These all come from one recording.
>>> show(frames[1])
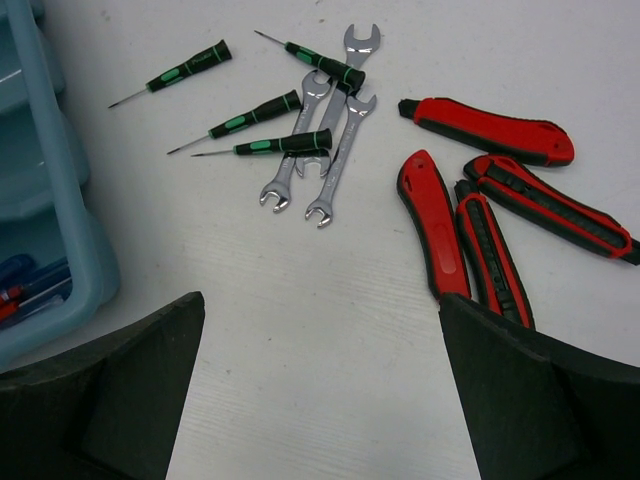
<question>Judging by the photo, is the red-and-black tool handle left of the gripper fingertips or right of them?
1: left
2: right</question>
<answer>2</answer>
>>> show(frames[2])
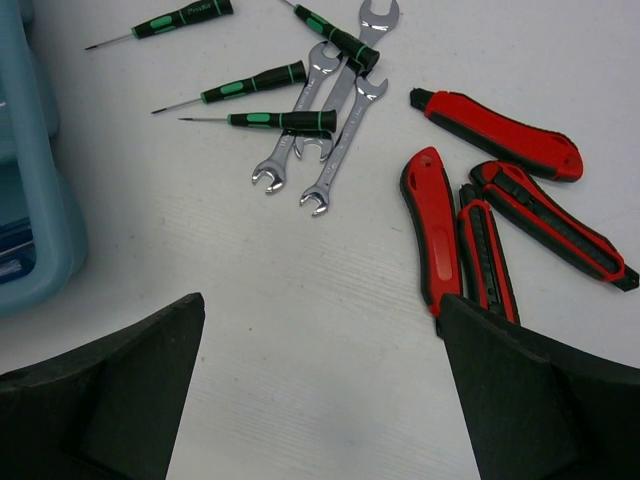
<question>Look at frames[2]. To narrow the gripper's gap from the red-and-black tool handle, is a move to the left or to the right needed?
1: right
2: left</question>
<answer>1</answer>
